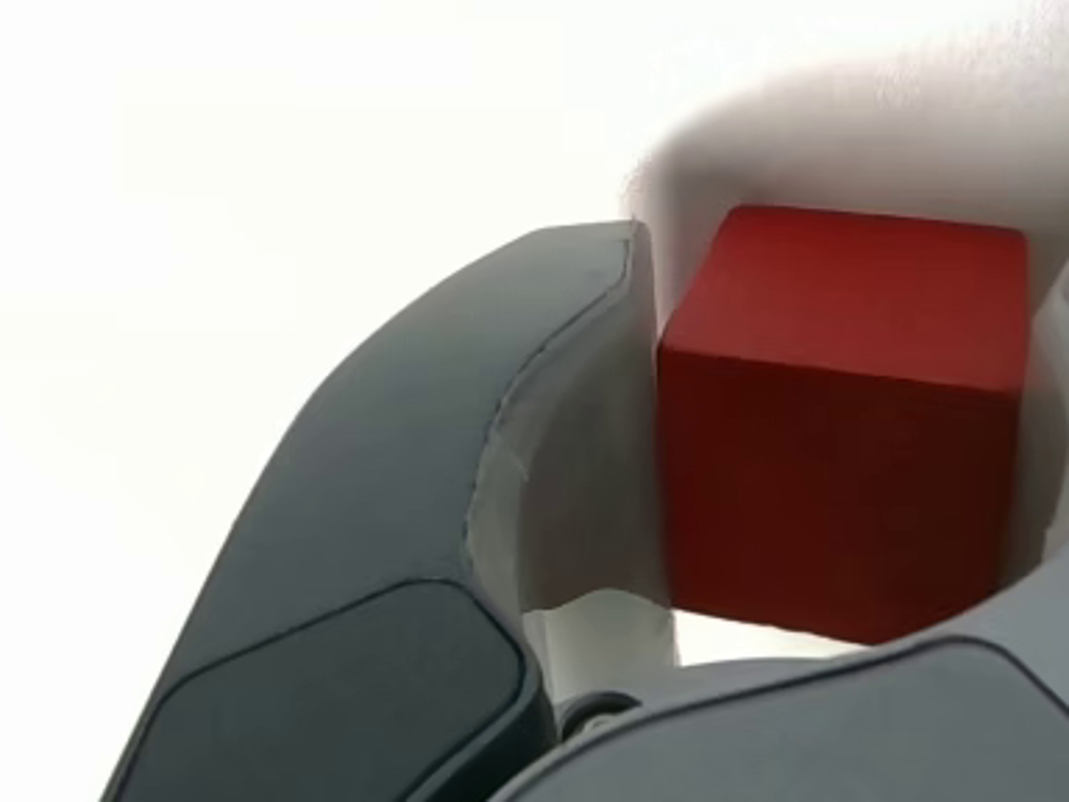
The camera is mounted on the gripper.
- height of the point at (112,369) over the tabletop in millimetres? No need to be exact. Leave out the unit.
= 0
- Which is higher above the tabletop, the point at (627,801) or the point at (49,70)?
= point at (627,801)
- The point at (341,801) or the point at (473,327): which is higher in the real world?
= point at (341,801)
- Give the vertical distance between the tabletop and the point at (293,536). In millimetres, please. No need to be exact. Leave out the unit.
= 86
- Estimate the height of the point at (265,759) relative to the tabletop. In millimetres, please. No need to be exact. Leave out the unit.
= 103
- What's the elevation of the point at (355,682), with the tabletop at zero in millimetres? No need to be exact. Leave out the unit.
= 97
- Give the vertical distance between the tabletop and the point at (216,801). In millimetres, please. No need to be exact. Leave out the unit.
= 106
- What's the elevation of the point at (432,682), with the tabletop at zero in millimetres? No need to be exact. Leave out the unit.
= 96
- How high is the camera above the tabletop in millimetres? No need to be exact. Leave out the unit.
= 137
